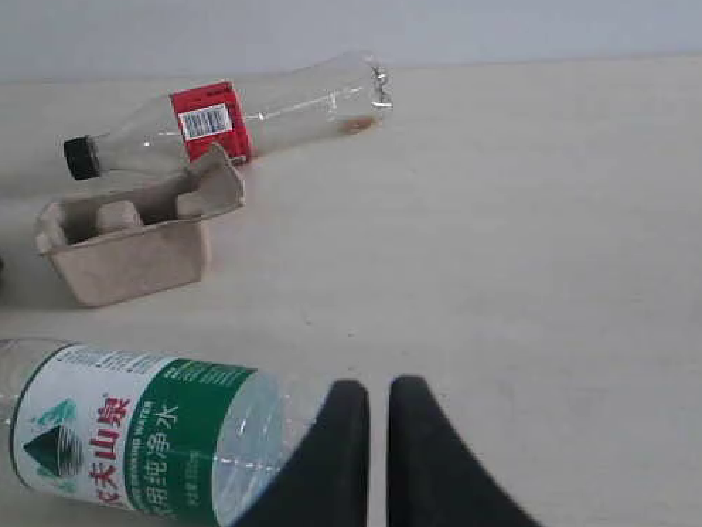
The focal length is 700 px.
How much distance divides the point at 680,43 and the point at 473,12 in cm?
18.5

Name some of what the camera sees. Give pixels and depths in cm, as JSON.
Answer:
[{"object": "green-label bottle", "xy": [115, 435], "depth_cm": 27.7}]

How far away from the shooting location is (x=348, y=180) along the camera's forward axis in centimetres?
51.3

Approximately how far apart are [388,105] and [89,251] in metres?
0.279

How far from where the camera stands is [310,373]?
36.8 centimetres

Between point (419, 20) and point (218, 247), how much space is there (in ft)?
1.010

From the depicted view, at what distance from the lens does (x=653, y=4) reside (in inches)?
23.25

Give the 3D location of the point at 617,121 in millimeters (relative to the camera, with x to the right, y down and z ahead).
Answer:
(208, -111, 536)

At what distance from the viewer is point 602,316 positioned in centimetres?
37.3

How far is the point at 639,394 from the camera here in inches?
13.04

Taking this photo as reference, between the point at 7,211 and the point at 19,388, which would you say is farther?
the point at 7,211

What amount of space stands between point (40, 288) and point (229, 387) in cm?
23.1

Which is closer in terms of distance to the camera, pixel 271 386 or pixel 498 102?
pixel 271 386

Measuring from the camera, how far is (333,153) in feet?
1.799

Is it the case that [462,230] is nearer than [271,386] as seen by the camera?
No

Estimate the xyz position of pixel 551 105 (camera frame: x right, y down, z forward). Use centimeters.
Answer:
(16.6, -13.1, 57.0)

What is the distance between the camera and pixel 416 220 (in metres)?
0.463

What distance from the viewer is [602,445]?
1.026ft
